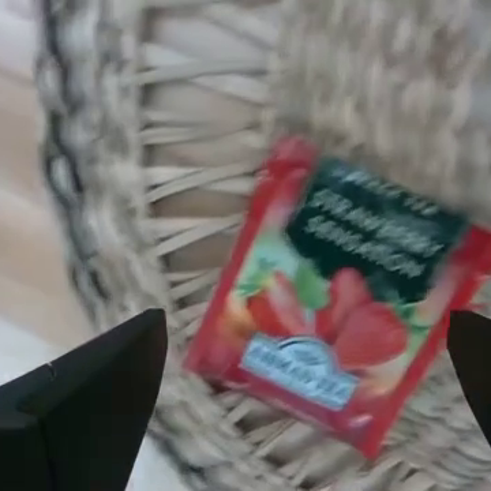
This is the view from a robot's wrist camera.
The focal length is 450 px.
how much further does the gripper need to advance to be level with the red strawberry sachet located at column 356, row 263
0.6 inches
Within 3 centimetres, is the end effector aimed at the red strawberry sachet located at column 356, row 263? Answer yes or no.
Yes
